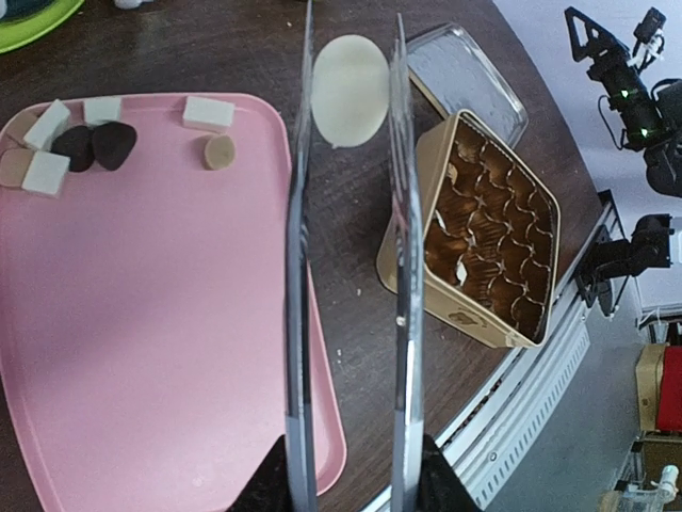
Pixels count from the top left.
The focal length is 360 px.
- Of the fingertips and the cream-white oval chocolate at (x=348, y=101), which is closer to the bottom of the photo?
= the fingertips
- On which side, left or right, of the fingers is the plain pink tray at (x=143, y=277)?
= left
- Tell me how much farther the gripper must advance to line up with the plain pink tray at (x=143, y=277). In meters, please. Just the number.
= 0.119
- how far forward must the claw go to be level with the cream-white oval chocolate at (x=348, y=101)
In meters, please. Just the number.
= 0.056
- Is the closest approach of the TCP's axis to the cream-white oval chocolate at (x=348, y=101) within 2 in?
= no
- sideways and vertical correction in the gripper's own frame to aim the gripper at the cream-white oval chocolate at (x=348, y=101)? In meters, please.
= left by 0.002, then up by 0.090
